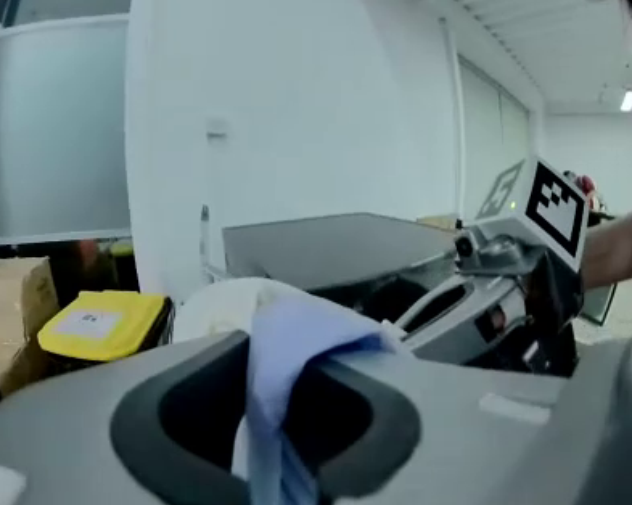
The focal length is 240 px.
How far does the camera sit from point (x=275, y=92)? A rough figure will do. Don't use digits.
Ninety-three centimetres
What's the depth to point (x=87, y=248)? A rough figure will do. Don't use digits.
One hundred five centimetres
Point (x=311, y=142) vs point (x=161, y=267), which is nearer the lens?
Point (x=161, y=267)
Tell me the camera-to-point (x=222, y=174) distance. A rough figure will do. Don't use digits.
Ninety centimetres
